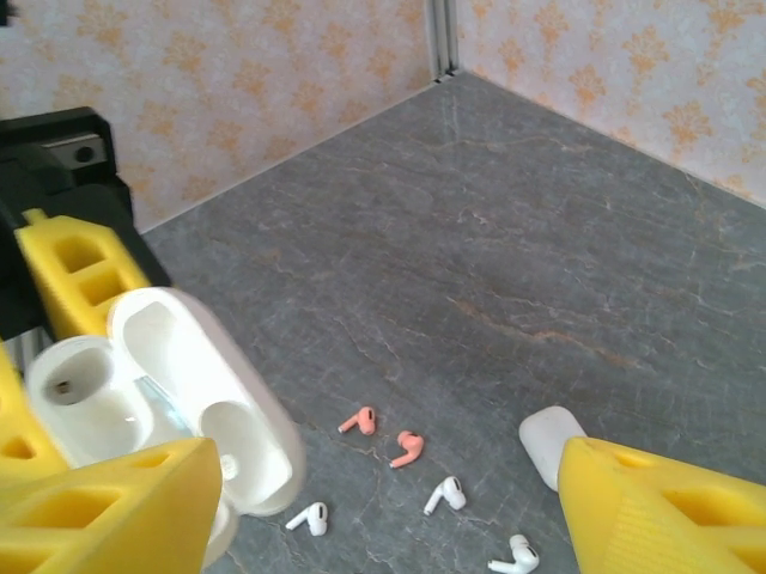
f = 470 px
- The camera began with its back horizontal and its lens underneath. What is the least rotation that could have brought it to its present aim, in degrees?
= 42
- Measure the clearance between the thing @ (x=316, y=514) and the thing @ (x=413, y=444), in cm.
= 5.7
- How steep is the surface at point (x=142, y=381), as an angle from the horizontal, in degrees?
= 44
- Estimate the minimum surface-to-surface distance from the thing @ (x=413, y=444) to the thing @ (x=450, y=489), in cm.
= 2.9
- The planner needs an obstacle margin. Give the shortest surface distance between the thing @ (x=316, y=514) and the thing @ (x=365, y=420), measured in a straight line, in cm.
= 6.0
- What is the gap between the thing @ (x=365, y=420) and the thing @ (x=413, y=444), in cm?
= 2.2
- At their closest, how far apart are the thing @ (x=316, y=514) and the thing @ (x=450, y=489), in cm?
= 7.3
